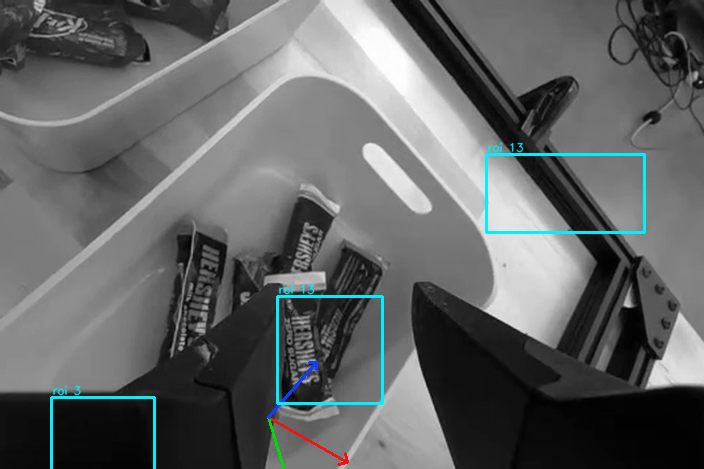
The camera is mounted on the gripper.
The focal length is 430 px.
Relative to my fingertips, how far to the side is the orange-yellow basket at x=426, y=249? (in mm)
47 right
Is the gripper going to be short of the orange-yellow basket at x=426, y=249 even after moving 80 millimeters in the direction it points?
Yes.
